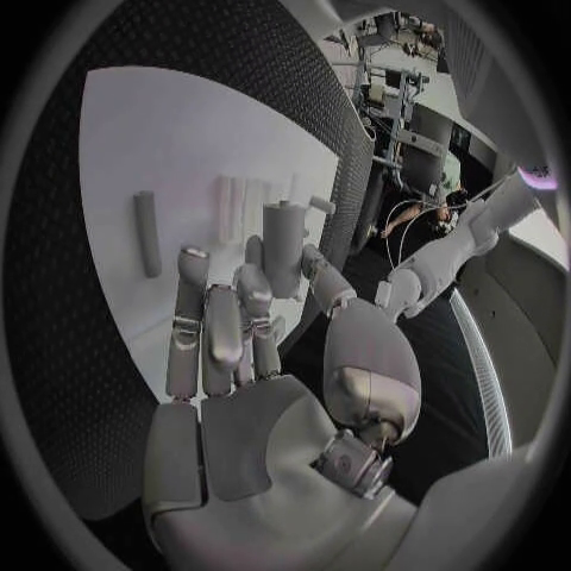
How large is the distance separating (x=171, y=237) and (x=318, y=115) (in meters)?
0.253

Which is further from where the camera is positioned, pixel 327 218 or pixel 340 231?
pixel 340 231

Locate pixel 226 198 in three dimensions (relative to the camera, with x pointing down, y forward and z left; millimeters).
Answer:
(-63, 133, 50)

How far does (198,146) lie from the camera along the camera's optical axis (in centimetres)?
10.1

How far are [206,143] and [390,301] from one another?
0.403 m

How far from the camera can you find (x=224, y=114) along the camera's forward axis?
4.07 inches

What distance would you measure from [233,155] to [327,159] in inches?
8.33

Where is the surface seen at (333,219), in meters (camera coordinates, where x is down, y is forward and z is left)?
(-0.141, 0.404, -0.143)

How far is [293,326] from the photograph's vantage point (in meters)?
0.458

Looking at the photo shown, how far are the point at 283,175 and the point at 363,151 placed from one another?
417mm

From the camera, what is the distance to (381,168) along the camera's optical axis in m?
1.030

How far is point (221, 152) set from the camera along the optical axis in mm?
119

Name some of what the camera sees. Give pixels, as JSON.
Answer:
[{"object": "board", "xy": [143, 132]}]

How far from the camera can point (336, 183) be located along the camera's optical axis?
33.7cm

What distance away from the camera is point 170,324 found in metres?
0.145

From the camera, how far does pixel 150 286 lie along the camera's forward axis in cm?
11.2

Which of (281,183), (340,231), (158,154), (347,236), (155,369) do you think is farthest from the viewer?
(347,236)

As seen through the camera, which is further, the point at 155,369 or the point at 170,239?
the point at 155,369
